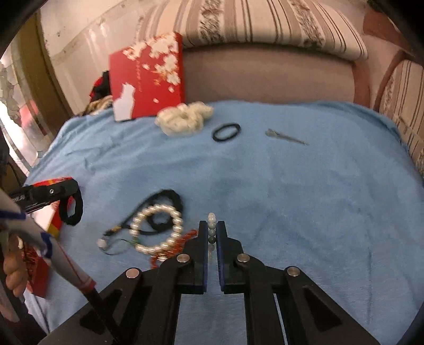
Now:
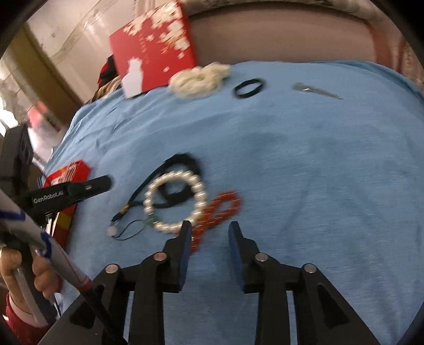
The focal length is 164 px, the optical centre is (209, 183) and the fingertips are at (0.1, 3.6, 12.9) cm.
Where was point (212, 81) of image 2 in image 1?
[195, 122]
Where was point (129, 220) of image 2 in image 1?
[117, 238]
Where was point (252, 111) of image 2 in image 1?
[227, 156]
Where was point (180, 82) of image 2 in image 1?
[167, 119]
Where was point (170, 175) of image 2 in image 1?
[158, 207]
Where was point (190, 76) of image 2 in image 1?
[176, 113]
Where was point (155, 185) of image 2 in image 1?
[143, 213]
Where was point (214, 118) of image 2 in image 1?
[193, 159]
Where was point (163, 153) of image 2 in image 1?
[148, 186]
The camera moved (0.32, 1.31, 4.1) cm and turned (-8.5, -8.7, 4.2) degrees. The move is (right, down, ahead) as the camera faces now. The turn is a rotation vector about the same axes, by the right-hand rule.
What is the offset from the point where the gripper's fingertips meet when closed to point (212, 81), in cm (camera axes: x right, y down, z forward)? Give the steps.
Match in image 1: (195, 122)
Lens distortion: too large to triangulate
Depth by eye: about 24.8 cm
Right of the camera: about 0.5 cm
Down from the camera: about -17.9 cm
Offset = (right, down, depth) - fingertips = (0.5, -17.9, 24.8) - (0.1, 3.6, 12.9) = (0.4, -21.5, 11.9) cm
Between the fingers? no
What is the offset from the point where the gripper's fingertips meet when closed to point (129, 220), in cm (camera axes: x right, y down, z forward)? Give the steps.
Match in image 1: (117, 238)
Lens distortion: too large to triangulate
Depth by eye: about 17.2 cm
Right of the camera: about -9.4 cm
Down from the camera: about 4.3 cm
Offset = (right, down, depth) - fingertips = (-9.4, 4.3, 17.2) - (0.1, 3.6, 12.9) = (-9.5, 0.7, 4.3) cm
Between the fingers? no
